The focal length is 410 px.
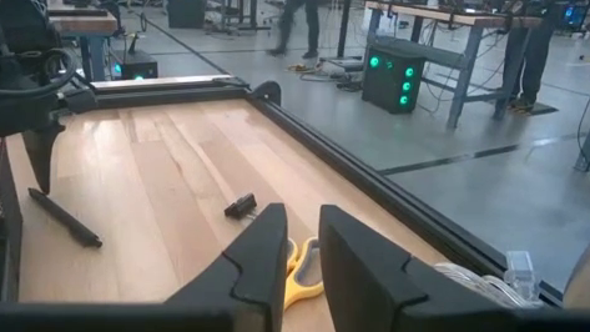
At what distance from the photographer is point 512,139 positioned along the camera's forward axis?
3.229 meters

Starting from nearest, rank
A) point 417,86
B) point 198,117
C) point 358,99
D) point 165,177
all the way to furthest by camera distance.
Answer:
point 165,177 < point 198,117 < point 417,86 < point 358,99

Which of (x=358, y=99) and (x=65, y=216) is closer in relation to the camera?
(x=65, y=216)

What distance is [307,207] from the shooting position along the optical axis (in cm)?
46.3

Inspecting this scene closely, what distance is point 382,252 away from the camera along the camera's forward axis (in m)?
0.080

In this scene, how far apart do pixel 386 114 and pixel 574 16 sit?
242.7cm

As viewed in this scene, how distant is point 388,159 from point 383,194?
228.5 cm

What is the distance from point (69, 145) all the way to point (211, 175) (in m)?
0.223

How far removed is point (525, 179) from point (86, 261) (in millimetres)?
2779

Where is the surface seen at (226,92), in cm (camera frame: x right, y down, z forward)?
(-13.8, -14.6, 80.9)

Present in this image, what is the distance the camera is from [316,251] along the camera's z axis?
372 millimetres

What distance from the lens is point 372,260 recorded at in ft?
0.249

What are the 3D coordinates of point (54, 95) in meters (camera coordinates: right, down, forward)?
(-0.211, -0.062, 0.340)

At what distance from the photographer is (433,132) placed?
3204 millimetres

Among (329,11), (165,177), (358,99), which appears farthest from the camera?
(329,11)

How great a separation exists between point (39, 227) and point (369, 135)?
9.186 feet

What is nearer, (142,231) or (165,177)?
(142,231)

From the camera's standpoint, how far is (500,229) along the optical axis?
2089 mm

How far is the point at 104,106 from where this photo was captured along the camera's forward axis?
27.38 inches

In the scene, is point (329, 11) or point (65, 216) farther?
point (329, 11)

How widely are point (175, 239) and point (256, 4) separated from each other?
463.5 centimetres

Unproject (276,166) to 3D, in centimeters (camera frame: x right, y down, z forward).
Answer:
(-2.6, 0.1, 55.2)

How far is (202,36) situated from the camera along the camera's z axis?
15.024 feet
